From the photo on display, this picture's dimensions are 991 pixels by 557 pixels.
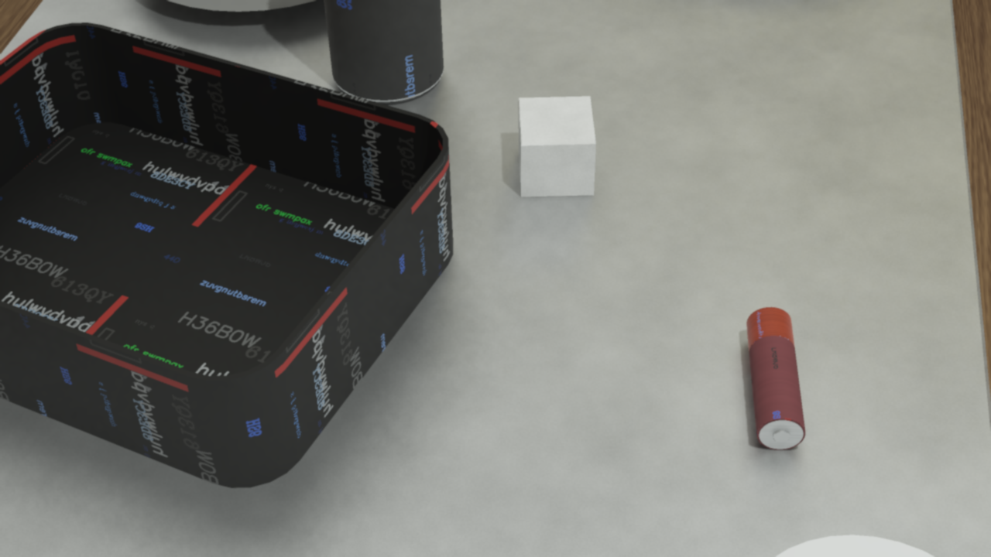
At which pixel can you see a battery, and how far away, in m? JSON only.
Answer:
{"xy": [775, 379], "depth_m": 0.624}

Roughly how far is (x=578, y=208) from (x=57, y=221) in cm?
27.3

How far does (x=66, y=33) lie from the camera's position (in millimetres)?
761

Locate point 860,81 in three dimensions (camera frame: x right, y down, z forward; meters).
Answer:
(0.214, -0.115, 0.826)

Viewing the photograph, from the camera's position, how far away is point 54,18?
35.06 inches

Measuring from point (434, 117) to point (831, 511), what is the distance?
1.099 ft

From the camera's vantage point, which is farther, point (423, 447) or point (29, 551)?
point (423, 447)

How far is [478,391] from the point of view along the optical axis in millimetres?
650

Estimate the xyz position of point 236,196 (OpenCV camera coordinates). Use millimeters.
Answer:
(-138, -44, 752)

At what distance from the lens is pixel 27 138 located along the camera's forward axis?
0.768 meters

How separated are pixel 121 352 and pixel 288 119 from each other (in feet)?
0.655

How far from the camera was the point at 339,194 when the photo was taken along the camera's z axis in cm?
75.2

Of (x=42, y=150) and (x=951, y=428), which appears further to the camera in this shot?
(x=42, y=150)

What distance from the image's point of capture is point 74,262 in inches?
28.14

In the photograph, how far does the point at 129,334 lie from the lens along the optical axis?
0.676m

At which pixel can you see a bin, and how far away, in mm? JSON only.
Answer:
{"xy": [204, 247], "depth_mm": 722}

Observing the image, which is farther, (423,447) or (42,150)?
(42,150)

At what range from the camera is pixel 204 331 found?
67.7 cm

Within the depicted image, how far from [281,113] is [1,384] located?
0.199 m
